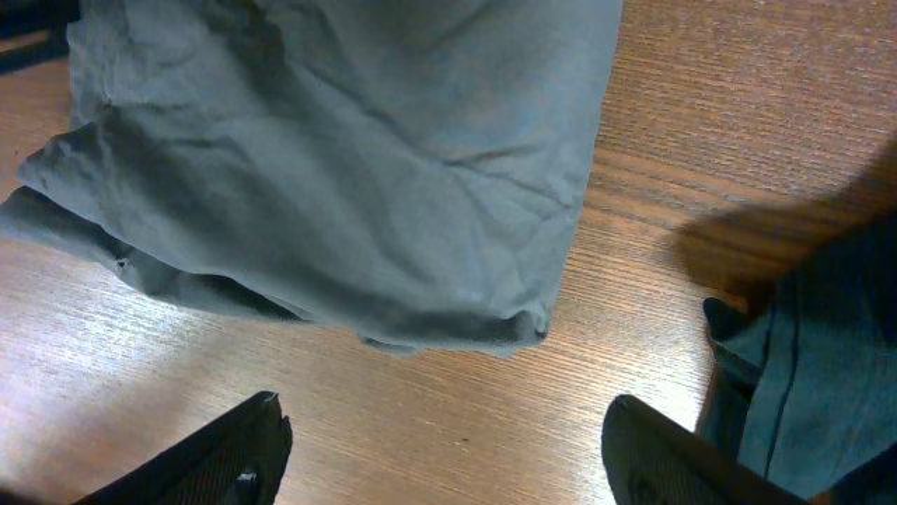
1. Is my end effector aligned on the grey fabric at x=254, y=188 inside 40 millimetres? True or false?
false
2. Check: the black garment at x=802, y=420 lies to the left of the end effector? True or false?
false
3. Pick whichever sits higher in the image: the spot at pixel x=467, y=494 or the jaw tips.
the jaw tips
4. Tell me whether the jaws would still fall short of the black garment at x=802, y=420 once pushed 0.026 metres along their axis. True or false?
true
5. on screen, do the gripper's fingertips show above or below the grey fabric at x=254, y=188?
below
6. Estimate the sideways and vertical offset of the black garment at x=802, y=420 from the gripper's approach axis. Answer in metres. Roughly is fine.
right by 0.14 metres, down by 0.06 metres
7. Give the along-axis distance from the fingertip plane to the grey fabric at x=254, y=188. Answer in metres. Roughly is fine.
0.15 metres
